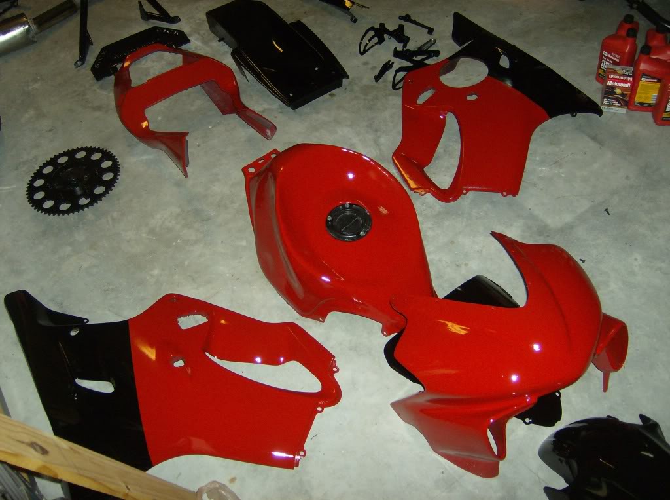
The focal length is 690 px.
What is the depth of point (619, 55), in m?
2.22
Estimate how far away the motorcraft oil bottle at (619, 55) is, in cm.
225.0
